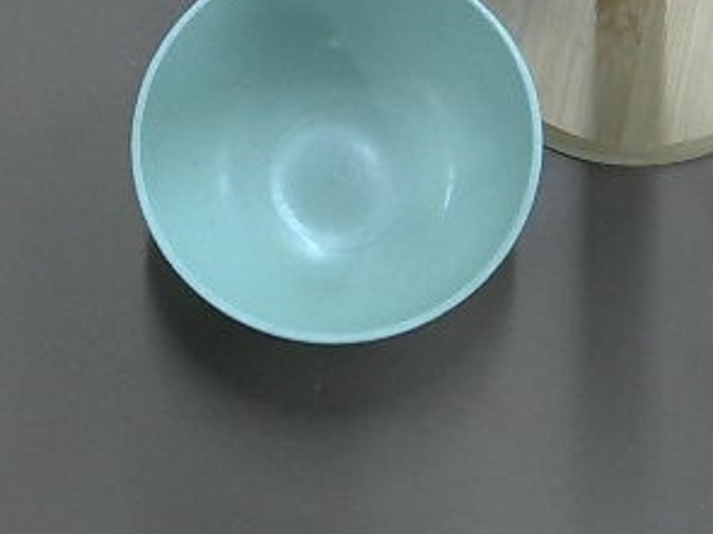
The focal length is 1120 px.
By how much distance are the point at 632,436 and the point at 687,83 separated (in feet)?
0.423

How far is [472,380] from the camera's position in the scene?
1.334ft

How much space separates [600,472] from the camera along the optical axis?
40.0 centimetres

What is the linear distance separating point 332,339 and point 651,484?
132mm

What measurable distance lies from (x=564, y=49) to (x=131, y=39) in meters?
0.165

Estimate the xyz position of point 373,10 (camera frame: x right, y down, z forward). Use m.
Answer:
(0.006, -0.090, 0.388)

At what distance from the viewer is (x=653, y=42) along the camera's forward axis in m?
0.411

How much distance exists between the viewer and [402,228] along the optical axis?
0.403 m

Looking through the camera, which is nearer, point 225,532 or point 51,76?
point 225,532

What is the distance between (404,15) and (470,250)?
3.35 inches

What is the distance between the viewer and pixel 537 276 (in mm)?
411

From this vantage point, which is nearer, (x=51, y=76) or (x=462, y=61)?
(x=462, y=61)

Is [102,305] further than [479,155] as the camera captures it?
Yes

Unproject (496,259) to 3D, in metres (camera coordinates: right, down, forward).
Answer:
(0.044, -0.002, 0.355)

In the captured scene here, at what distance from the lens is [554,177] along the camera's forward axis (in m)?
0.416

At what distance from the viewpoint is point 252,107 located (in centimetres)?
40.2

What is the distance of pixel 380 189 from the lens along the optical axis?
0.408m

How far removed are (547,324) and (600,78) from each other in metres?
0.092

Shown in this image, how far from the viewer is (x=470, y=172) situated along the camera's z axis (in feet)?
1.282

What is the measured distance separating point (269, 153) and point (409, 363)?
0.092m

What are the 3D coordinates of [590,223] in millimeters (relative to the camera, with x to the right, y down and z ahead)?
(86, -16, 413)
